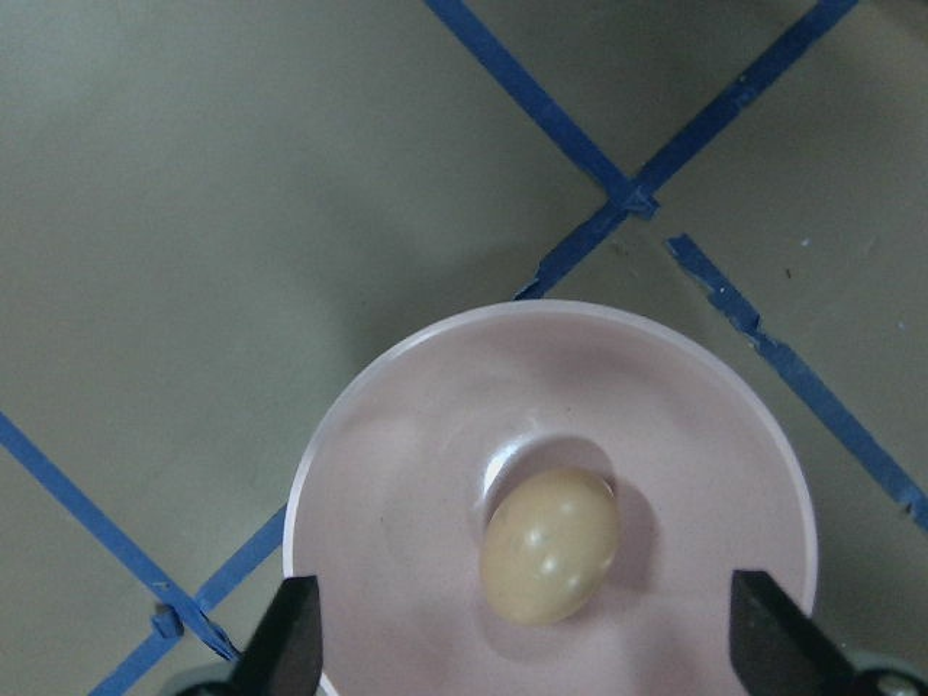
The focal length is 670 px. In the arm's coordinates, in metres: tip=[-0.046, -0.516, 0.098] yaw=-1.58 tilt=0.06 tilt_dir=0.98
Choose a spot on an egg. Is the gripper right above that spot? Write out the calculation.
Egg: pixel (548, 547)
Spot straight below the gripper: (517, 506)
Gap right in the image ≈ 0.010 m
Gap up in the image ≈ -0.012 m
Image right, in the arm's axes = (cos(yaw), sin(yaw)) = (cos(-1.58), sin(-1.58)) = (-0.009, -1.000)
Image up, in the arm's axes = (-sin(yaw), cos(yaw)) = (1.000, -0.009)
Move = gap right × image right + gap up × image up = 0.010 × (-0.009, -1.000) + (-0.012) × (1.000, -0.009) = (-0.012, -0.010) m
Target = tip + move = (-0.046, -0.516) + (-0.012, -0.010) = (-0.058, -0.526) m
Distance to move = √((-0.012)² + (-0.010)²) = 0.016 m
Lined up (within 0.02 m)? 0.016 < 0.02, so yes
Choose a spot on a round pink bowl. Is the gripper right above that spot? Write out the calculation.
Round pink bowl: pixel (503, 392)
Spot straight below the gripper: (517, 506)
Gap right in the image ≈ -0.004 m
Gap up in the image ≈ 0.036 m
Image right, in the arm's axes = (cos(yaw), sin(yaw)) = (cos(-1.58), sin(-1.58)) = (-0.009, -1.000)
Image up, in the arm's axes = (-sin(yaw), cos(yaw)) = (1.000, -0.009)
Move = gap right × image right + gap up × image up = -0.004 × (-0.009, -1.000) + 0.036 × (1.000, -0.009) = (0.036, 0.004) m
Target = tip + move = (-0.046, -0.516) + (0.036, 0.004) = (-0.010, -0.512) m
Distance to move = √(0.036² + 0.004²) = 0.036 m
Lined up (within 0.02 m)? 0.036 ≥ 0.02, so no
